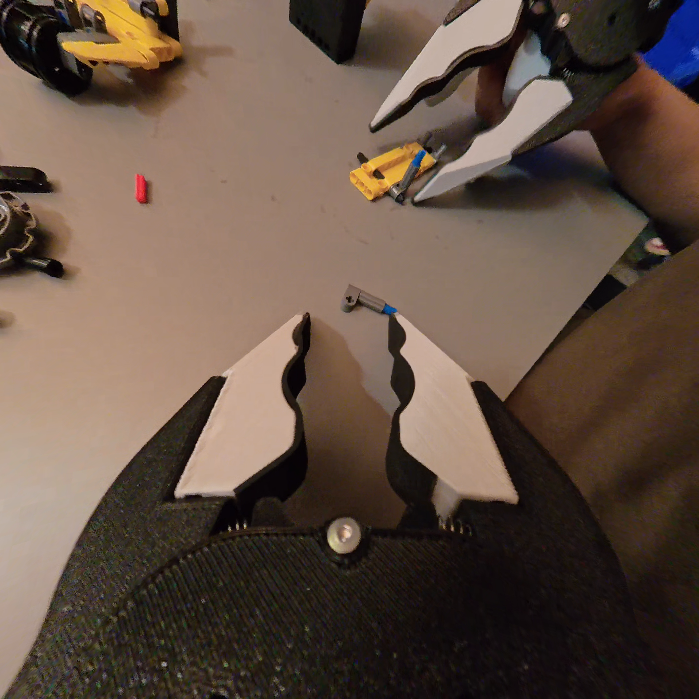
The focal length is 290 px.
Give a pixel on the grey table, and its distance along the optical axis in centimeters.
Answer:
(234, 234), 16.5 centimeters

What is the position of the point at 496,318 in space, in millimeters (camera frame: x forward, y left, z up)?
(200, -100, 21)

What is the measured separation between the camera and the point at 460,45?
0.18 meters

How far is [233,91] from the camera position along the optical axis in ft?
0.67

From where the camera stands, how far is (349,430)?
0.15 metres

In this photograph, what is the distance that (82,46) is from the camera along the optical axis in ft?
0.48

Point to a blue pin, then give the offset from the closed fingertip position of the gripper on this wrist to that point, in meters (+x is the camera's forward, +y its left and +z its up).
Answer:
(365,300), offset (0.015, -0.009, 0.013)

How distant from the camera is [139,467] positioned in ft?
0.22

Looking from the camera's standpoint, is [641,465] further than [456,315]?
No

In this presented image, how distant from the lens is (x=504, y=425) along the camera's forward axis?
78 mm

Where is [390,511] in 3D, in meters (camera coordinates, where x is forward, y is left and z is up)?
(0.138, -0.019, -0.076)

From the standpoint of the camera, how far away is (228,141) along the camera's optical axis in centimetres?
18.7

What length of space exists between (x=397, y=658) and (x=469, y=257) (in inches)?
8.64

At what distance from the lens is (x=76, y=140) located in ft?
0.52

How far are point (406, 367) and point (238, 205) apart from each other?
0.14 meters

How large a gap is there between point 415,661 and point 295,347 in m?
0.09

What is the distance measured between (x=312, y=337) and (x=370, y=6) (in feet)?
1.21

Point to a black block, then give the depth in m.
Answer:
(325, 26), 0.233 m

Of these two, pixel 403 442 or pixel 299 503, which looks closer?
pixel 403 442

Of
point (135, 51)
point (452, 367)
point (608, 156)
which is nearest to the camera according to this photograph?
point (452, 367)
